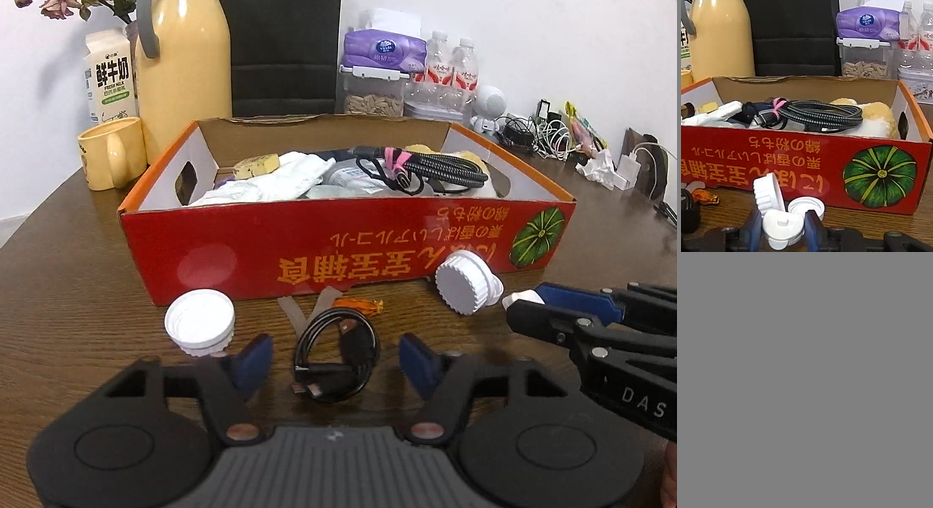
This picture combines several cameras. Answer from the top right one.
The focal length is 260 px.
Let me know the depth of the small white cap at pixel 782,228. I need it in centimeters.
12.8 cm
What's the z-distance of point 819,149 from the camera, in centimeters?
20.0 cm
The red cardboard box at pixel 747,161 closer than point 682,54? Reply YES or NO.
YES
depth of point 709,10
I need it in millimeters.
458 mm
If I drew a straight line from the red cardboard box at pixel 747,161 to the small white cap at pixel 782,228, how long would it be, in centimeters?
10.2 cm
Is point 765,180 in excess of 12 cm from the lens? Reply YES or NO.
YES
